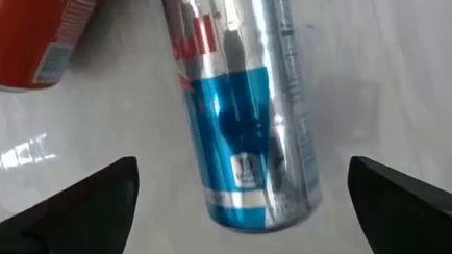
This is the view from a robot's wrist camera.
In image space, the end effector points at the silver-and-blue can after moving up.
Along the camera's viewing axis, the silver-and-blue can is 13.1 cm out.
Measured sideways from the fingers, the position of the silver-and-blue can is 0.2 cm to the left.
